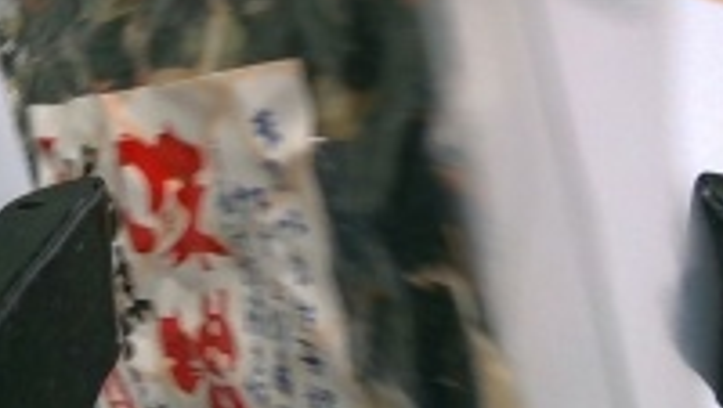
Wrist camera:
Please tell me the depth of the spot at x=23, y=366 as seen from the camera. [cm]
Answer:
About 7.3 cm
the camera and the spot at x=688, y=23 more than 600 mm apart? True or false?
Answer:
False
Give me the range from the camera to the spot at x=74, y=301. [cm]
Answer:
About 8.4 cm
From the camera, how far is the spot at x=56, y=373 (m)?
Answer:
About 0.081 m
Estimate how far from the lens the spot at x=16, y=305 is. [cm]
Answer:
About 7.0 cm
